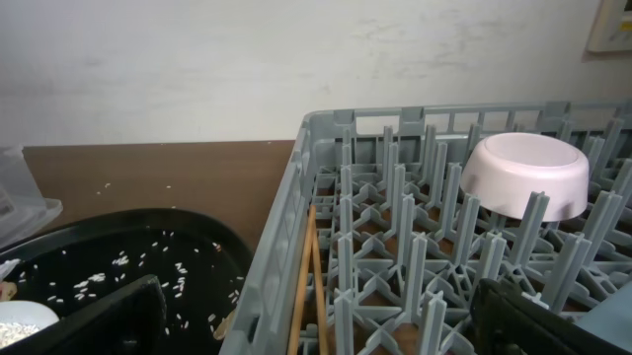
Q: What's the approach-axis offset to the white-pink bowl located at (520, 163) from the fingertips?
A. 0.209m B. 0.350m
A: A
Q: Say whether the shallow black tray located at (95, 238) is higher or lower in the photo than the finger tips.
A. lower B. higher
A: B
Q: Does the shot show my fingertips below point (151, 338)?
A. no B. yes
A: A
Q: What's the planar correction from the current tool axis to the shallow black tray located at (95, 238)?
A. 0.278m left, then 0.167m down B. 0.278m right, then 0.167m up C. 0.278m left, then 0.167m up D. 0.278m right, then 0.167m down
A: A
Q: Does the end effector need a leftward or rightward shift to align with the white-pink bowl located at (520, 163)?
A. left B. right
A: B
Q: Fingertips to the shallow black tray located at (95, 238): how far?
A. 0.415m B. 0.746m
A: A
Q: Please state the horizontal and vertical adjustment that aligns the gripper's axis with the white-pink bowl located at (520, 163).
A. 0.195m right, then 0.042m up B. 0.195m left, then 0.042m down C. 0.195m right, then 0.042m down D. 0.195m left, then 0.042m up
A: C
